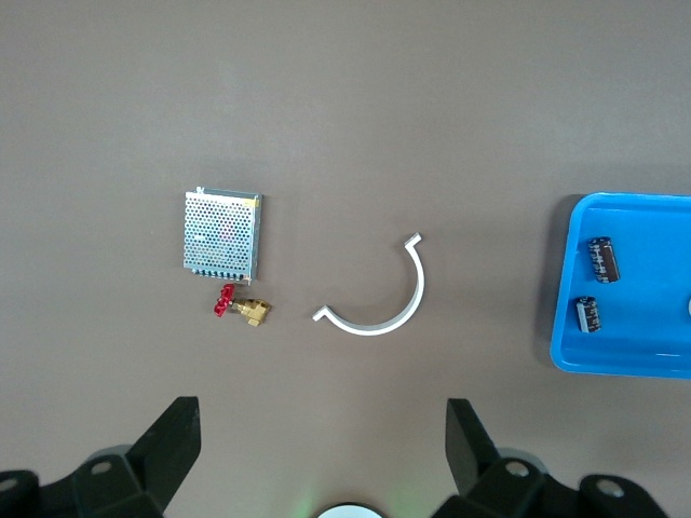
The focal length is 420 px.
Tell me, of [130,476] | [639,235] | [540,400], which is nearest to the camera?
[130,476]

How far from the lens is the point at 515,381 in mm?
654

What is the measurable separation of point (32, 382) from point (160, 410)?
21.8 centimetres

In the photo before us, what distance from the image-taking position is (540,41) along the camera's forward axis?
554 mm

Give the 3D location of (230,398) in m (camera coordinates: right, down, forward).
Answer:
(-0.194, 0.222, 0.684)

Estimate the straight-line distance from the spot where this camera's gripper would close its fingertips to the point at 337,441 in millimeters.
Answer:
576

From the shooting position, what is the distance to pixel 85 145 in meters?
0.609

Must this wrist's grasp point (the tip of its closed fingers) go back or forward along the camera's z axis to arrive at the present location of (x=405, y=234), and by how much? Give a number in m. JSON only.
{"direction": "forward", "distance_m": 0.451}

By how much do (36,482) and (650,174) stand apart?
715 millimetres

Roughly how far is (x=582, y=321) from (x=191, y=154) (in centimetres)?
61.7

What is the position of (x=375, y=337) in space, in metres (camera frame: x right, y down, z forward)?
(0.041, 0.114, 0.649)

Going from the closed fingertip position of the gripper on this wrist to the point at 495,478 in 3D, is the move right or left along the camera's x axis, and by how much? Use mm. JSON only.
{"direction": "right", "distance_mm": 46}

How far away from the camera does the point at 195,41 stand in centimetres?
57.3

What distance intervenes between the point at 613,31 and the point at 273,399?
28.36 inches

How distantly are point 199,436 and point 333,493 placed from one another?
0.644m

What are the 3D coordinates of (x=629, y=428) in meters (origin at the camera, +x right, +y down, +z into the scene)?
(0.449, 0.265, 0.663)

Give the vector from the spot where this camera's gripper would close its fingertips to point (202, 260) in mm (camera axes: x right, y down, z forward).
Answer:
(-201, -67, 439)

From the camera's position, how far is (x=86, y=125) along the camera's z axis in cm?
60.4

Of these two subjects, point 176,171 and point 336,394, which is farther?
point 336,394

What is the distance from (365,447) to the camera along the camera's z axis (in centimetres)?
69.0

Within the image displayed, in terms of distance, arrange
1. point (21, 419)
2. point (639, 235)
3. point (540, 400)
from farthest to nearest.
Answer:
point (21, 419)
point (540, 400)
point (639, 235)

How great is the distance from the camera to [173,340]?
26.25 inches

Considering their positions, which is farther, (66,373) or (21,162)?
(66,373)

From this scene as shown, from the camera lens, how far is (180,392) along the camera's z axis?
0.685 metres

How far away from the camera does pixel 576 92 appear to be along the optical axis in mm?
564

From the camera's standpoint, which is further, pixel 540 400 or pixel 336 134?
pixel 540 400

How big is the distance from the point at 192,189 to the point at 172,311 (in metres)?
0.195
